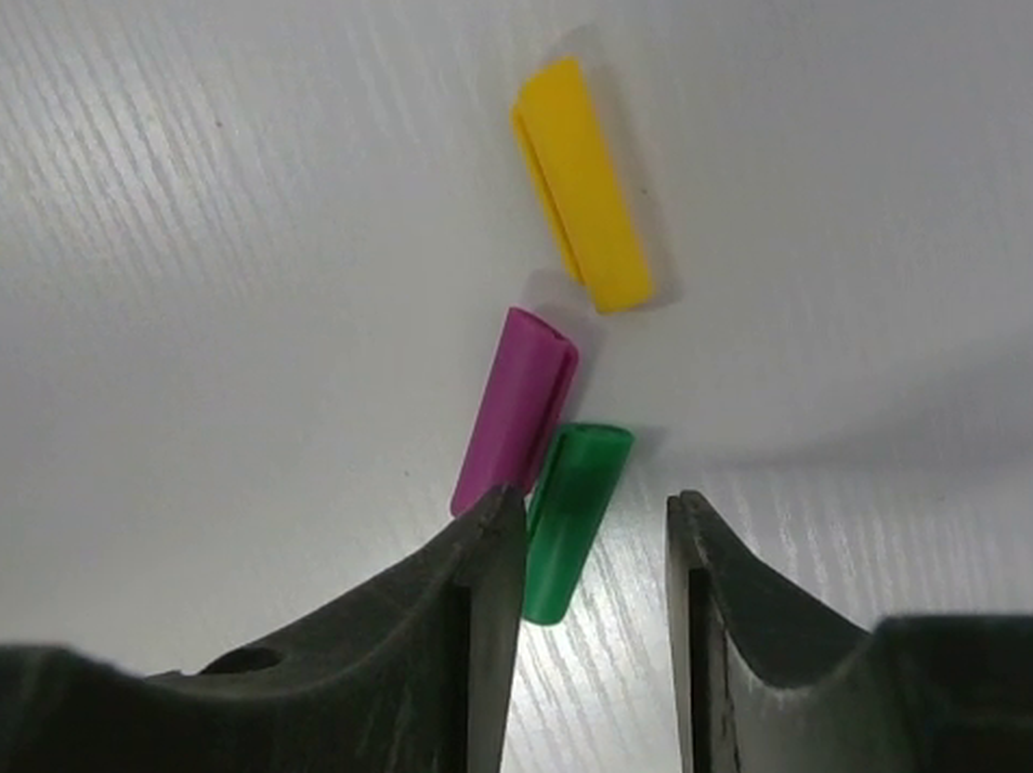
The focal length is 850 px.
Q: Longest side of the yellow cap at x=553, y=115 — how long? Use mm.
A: Approximately 41 millimeters.
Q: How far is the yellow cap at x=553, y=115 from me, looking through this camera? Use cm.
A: Maybe 13.9 centimeters.
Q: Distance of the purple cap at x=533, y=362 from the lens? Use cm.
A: Roughly 15.0 centimeters.
